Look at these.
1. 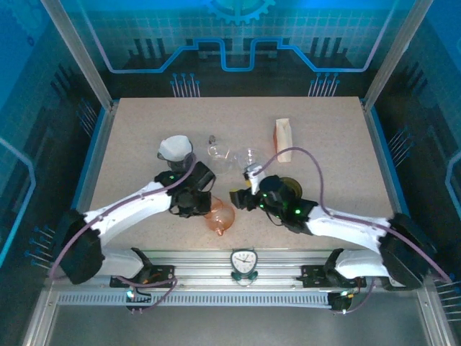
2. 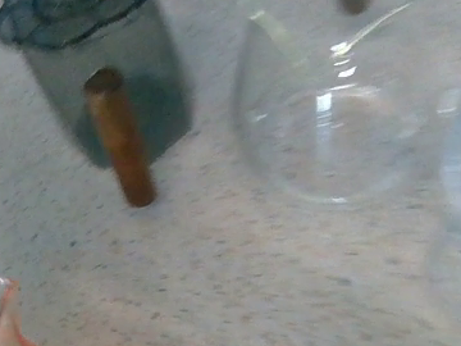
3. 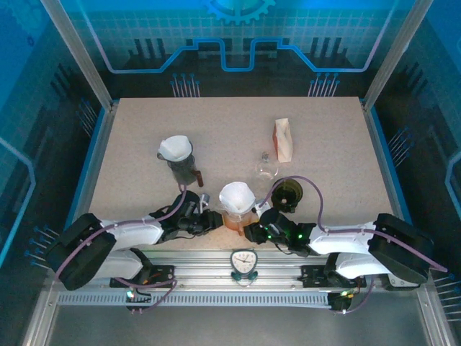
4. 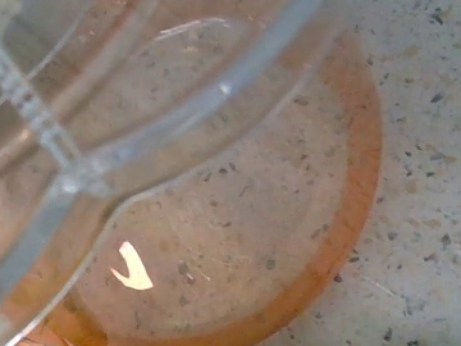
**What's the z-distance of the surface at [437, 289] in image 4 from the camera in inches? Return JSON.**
{"answer_in": 4.3}

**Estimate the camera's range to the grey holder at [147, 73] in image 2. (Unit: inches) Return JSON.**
{"answer_in": 11.1}

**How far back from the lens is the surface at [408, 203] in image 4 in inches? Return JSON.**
{"answer_in": 4.6}

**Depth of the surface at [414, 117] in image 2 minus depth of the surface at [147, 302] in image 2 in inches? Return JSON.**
{"answer_in": 1.9}

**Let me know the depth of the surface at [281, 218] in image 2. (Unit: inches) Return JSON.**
{"answer_in": 11.0}

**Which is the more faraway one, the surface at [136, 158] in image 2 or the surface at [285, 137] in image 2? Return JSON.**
{"answer": "surface at [285, 137] in image 2"}

